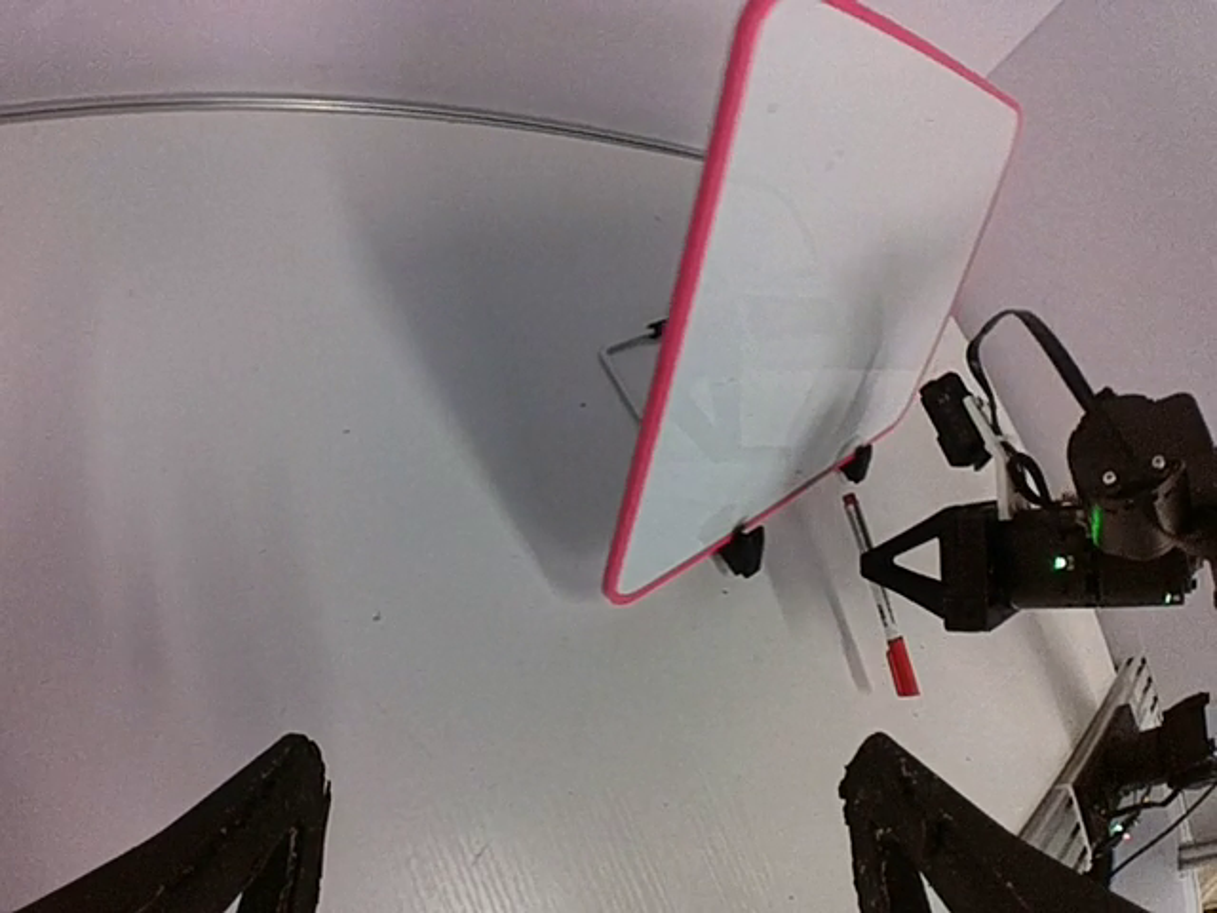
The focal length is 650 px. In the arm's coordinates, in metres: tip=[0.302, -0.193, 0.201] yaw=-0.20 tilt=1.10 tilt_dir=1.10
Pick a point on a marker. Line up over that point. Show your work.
Marker: pixel (898, 655)
Going straight down, the gripper lands at: (379, 796)
Offset right in the picture ≈ 0.317 m
Offset up in the picture ≈ 0.089 m
Picture right, in the arm's axes = (cos(yaw), sin(yaw)) = (cos(-0.20), sin(-0.20)) = (0.980, -0.199)
Picture up, in the arm's axes = (-sin(yaw), cos(yaw)) = (0.199, 0.980)
Move = offset right × picture right + offset up × picture up = 0.317 × (0.980, -0.199) + 0.089 × (0.199, 0.980) = (0.328, 0.024) m
Target = tip + move = (0.302, -0.193) + (0.328, 0.024) = (0.630, -0.169) m
Length of the move = √(0.328² + 0.024²) = 0.329 m
Already lined up (within 0.02 m)? 0.329 ≥ 0.02, so no
